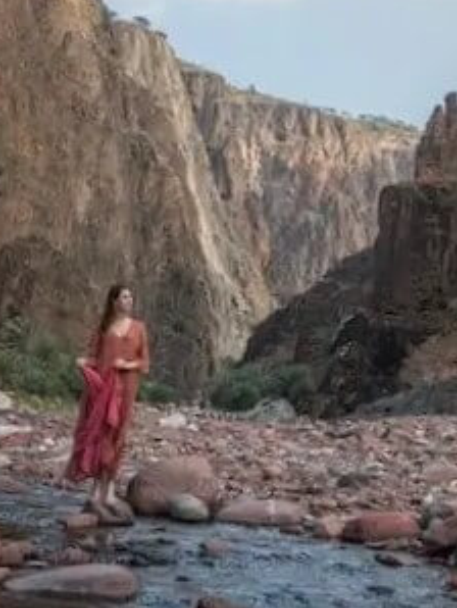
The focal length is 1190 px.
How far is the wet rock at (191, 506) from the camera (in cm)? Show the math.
Endpoints: (168, 508), (209, 508)
Real size ~ 32.2 cm
Apparent size = 209 - 168 = 41 px
Distance = focal length * real size / apparent size = 1190 * 32.2 / 41 = 934.6 cm
